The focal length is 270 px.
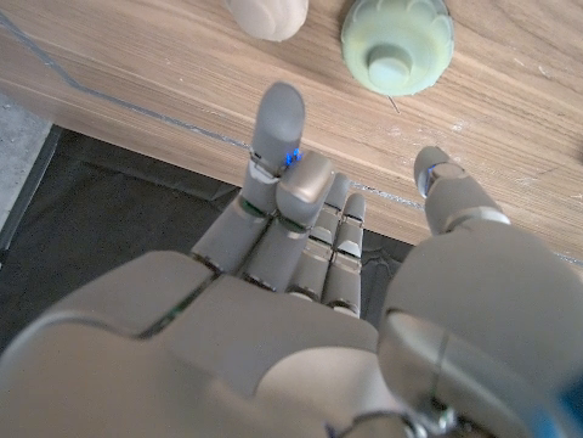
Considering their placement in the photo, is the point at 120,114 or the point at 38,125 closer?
the point at 120,114

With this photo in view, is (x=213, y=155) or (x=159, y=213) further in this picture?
(x=159, y=213)

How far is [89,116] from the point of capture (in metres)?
0.505

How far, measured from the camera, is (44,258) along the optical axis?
2.029 ft

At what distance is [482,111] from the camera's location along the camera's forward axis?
7.34 inches

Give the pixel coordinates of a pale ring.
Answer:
(269, 16)

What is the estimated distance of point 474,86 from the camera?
170 millimetres

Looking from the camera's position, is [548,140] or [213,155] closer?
[548,140]

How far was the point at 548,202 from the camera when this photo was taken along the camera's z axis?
0.875 ft

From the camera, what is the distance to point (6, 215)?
62.8cm

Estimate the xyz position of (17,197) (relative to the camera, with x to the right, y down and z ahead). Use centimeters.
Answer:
(-55.5, -3.8, 63.6)

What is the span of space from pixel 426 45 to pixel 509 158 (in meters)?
0.156

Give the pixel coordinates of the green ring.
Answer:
[396,48]

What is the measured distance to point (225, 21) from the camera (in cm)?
20.1

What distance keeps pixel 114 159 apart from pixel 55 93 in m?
0.206

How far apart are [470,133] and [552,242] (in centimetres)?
30.3

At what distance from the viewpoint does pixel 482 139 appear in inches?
8.38

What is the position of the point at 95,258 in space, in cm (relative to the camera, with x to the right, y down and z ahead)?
(-40.0, 7.7, 61.7)

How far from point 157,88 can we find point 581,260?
65.7 centimetres
